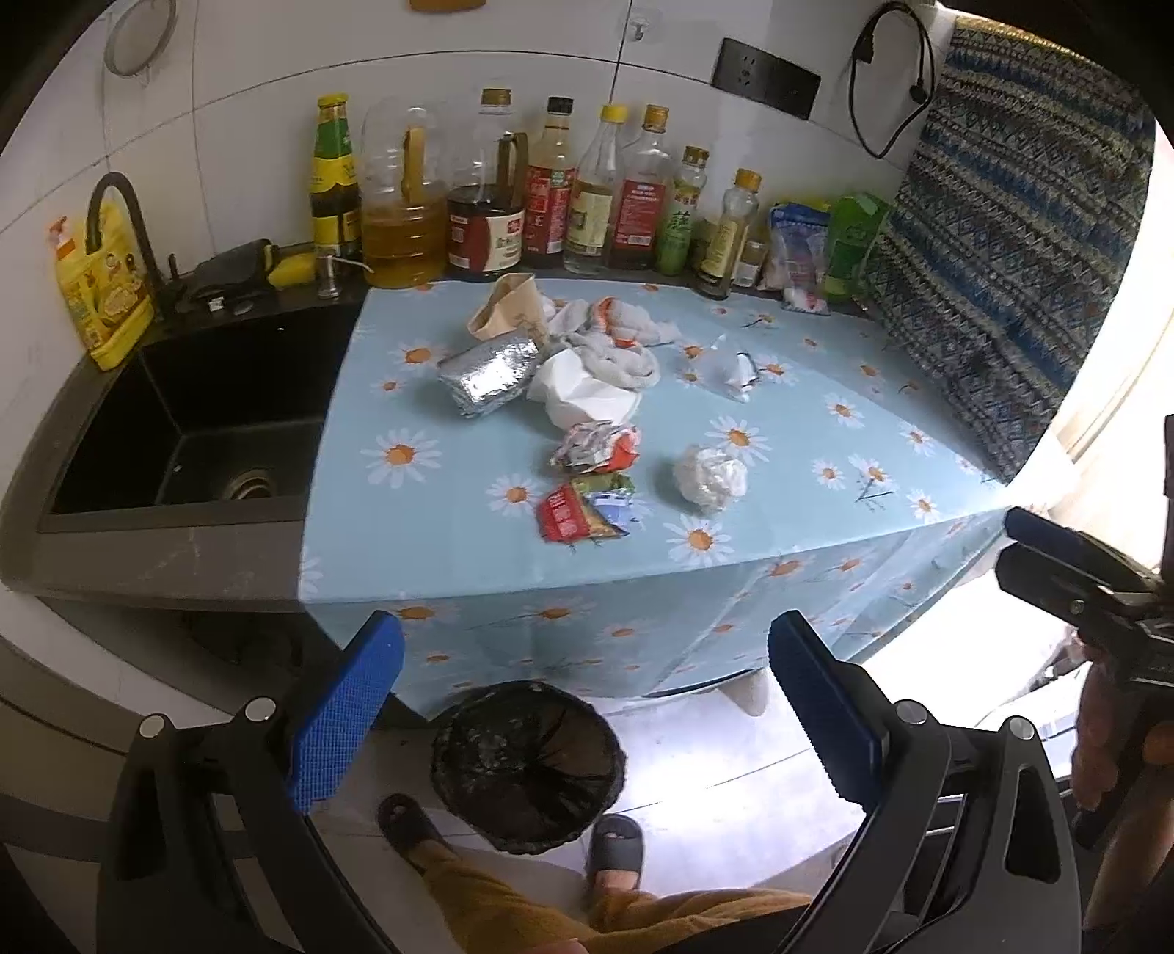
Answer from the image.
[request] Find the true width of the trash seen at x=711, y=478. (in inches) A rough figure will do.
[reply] Looks like 2 inches.
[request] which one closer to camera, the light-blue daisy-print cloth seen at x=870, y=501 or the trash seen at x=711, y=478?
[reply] the trash
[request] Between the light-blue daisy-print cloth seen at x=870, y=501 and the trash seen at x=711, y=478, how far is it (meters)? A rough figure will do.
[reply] 0.21 meters
